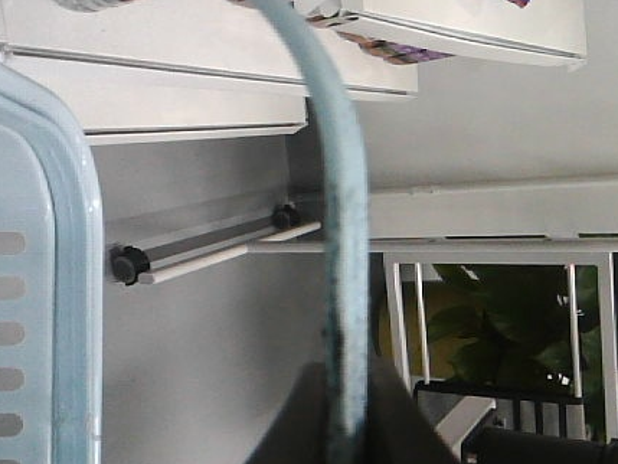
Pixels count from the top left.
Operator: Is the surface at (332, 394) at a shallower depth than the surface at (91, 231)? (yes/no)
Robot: Yes
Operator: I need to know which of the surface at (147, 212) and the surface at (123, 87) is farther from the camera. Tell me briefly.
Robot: The surface at (147, 212) is the farther one.
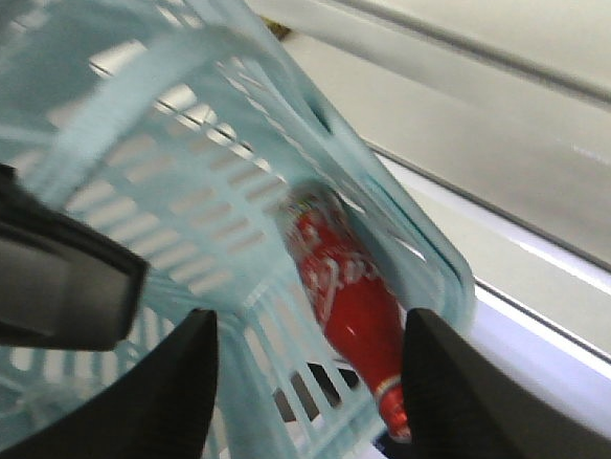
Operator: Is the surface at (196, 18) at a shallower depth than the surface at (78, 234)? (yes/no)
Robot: No
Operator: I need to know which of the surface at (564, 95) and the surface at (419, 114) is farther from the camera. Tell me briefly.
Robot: The surface at (419, 114) is the farther one.
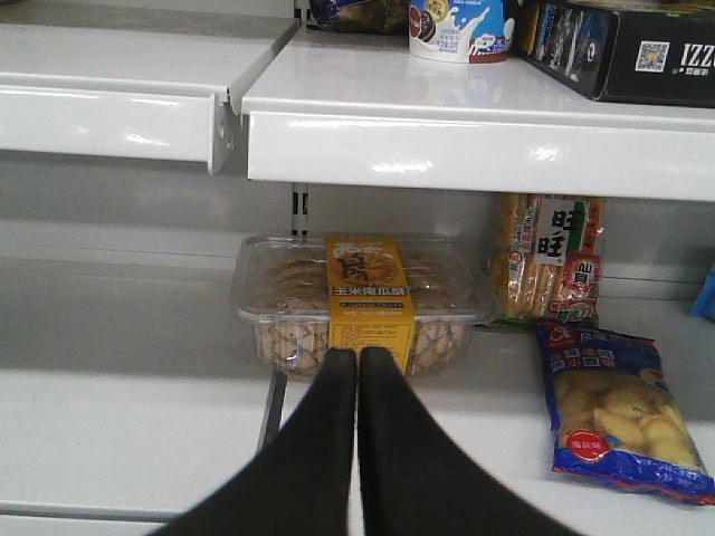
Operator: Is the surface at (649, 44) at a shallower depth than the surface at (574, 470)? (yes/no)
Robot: Yes
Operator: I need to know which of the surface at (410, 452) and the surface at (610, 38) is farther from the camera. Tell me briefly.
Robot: The surface at (610, 38) is the farther one.
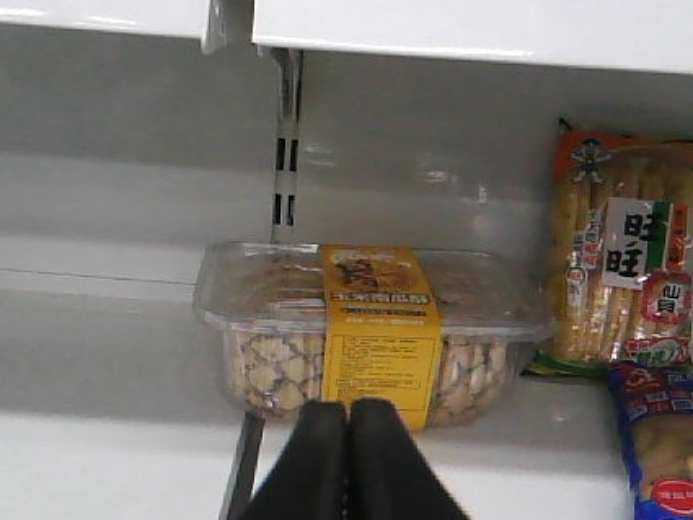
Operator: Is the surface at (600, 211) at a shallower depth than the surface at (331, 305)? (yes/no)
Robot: No
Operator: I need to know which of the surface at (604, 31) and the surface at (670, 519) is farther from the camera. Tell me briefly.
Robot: The surface at (670, 519) is the farther one.
